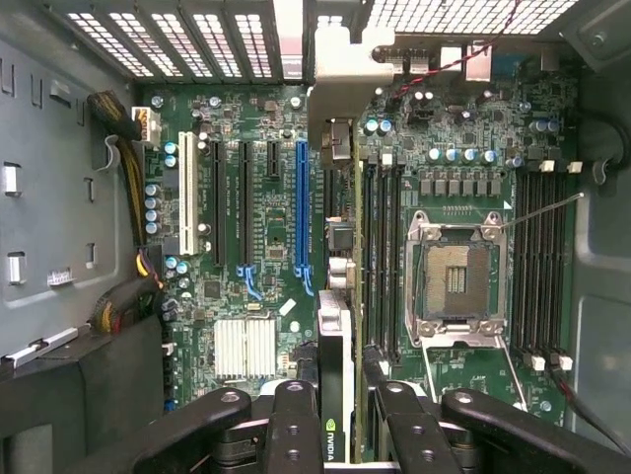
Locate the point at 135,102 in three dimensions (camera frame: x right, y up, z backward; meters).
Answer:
(-0.129, 0.101, -0.278)

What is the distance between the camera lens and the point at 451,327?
28.7cm

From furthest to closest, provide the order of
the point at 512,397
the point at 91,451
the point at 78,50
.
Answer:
the point at 512,397 > the point at 78,50 > the point at 91,451

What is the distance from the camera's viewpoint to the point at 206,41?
0.215 m

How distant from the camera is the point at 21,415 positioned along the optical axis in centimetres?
15.5

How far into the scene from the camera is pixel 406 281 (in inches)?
11.41

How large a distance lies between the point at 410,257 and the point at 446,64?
0.134 metres

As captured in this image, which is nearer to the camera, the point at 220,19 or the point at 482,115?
the point at 220,19

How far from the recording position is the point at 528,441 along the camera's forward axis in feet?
0.271

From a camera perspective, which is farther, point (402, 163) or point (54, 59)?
point (402, 163)

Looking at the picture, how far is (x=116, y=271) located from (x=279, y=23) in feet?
0.601

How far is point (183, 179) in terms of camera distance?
272mm

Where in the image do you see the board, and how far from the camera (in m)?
[463,369], 0.297 m

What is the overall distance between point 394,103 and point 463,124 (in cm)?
5.8

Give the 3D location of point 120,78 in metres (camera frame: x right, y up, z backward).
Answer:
(-0.130, 0.110, -0.258)

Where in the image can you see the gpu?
(335,415)

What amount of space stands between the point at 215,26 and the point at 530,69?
0.222 metres

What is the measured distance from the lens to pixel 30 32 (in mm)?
175

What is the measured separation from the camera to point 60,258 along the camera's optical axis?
19.9 centimetres
